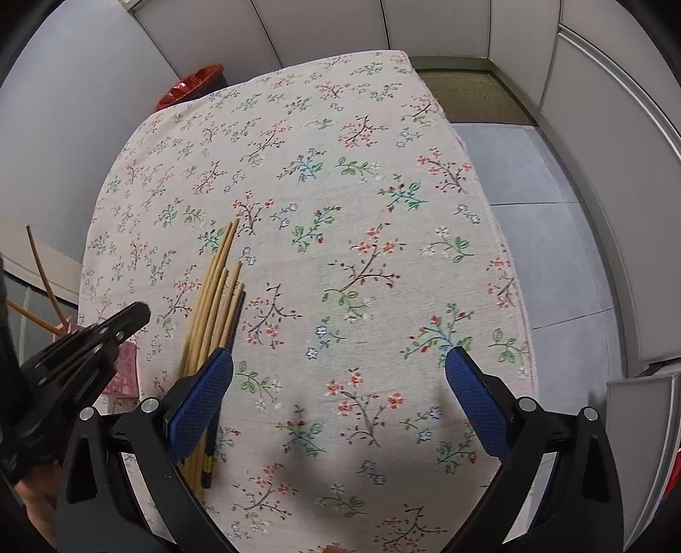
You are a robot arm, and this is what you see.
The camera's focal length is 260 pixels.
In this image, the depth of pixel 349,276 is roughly 202 millimetres.
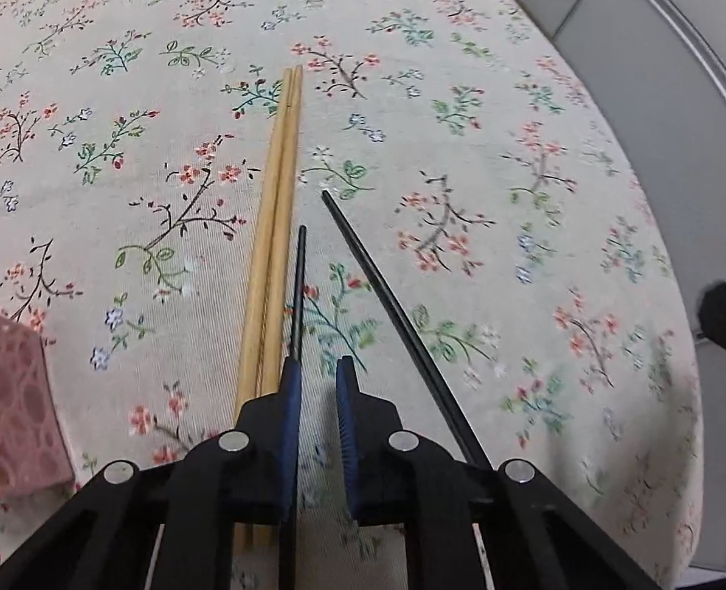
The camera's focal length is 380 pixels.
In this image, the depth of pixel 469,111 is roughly 201 millimetres.
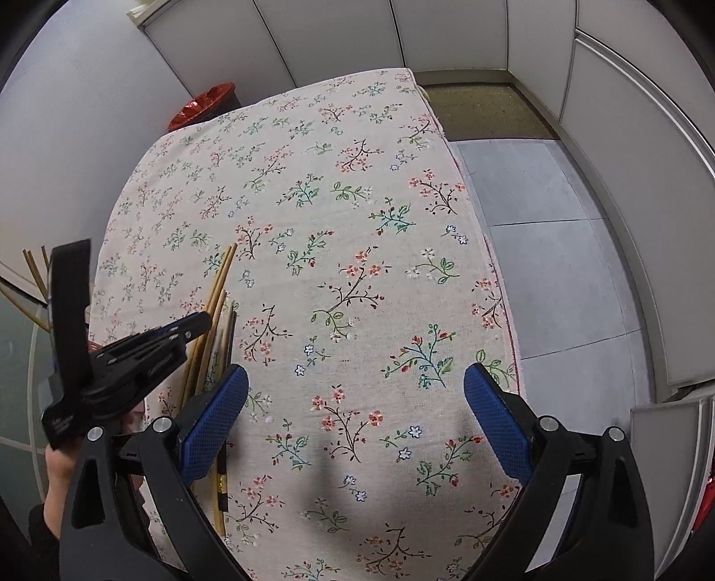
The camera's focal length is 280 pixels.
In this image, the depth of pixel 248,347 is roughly 227 millimetres.
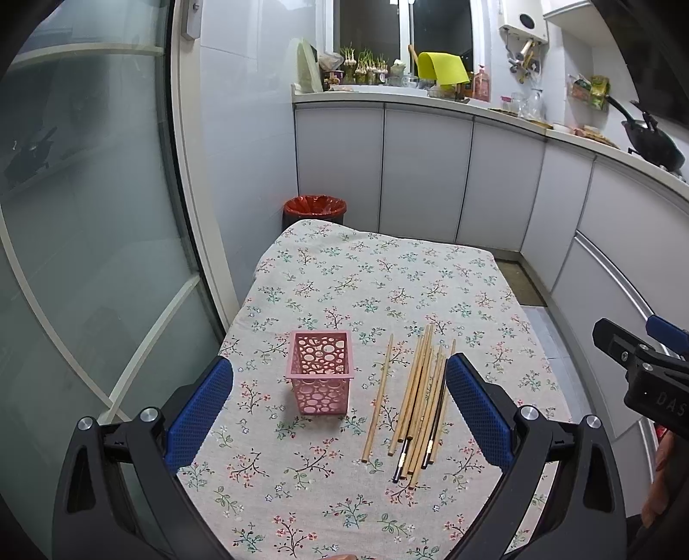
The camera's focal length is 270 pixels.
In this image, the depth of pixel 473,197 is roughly 1081 millimetres.
